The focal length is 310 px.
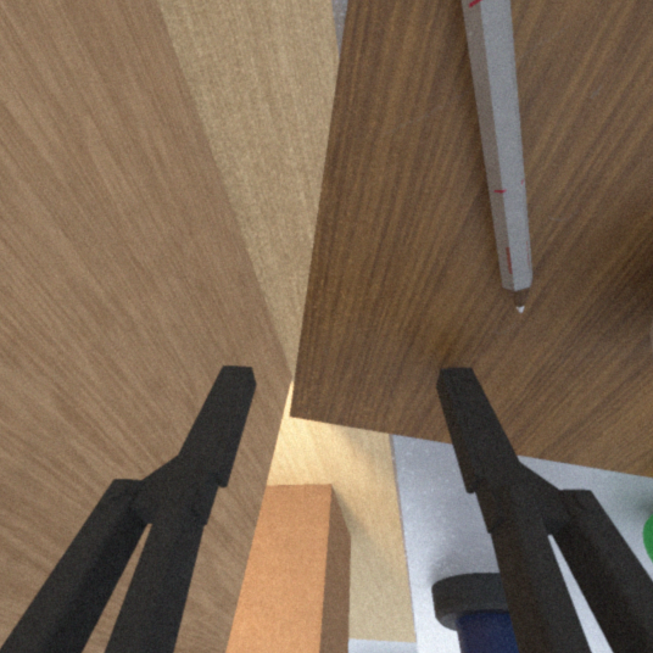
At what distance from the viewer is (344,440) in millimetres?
1167

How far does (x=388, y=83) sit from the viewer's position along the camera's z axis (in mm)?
70

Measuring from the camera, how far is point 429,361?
0.381ft

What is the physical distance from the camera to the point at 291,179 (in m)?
0.652

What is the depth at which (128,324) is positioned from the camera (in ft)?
1.256

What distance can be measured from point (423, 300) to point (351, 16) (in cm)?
7.1

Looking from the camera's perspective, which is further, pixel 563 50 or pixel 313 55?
pixel 313 55

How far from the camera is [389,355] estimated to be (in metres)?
0.116

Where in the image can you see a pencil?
[500, 132]

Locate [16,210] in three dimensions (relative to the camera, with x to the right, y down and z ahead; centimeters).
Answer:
(-26.8, -10.0, 27.9)

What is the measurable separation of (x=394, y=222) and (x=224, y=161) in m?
0.671

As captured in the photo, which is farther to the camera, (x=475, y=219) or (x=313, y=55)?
(x=313, y=55)

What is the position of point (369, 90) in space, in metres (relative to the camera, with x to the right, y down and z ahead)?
(0.010, -0.053, 0.071)

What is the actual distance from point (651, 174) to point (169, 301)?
0.492 m

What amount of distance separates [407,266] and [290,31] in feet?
2.076

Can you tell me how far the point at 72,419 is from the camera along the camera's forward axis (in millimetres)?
304

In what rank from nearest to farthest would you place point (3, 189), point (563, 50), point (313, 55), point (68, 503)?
point (563, 50), point (3, 189), point (68, 503), point (313, 55)

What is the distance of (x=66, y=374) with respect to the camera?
304 millimetres
